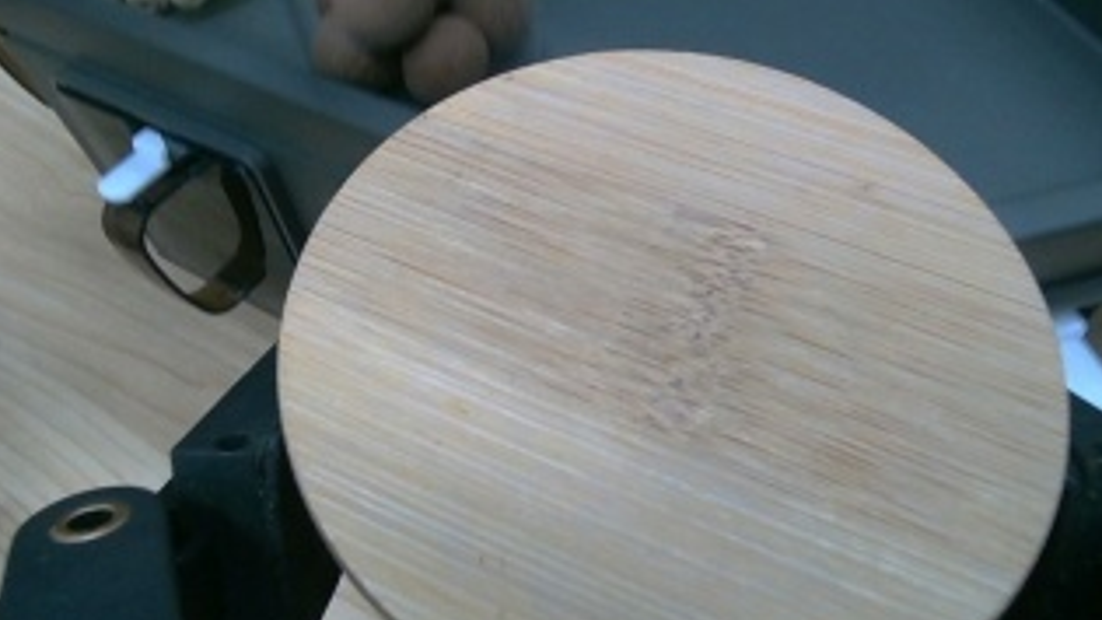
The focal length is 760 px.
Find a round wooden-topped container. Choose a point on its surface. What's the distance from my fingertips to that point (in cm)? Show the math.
Where the fingertips would meet: pixel (622, 348), depth ≈ 11.2 cm
Round wooden-topped container: pixel (673, 401), depth ≈ 6.5 cm
Ahead = object depth - fingertip depth = 6.5 - 11.2 = -4.7 cm
Right of the fingertips ≈ 0.1 cm
Down from the fingertips ≈ 0.2 cm
Straight-line distance = sqrt(ahead^2 + right^2 + down^2) = sqrt((-4.7)^2 + 0.1^2 + 0.2^2) = 4.7 cm
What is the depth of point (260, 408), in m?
0.076
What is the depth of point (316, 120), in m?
0.174
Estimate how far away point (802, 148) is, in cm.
7.6
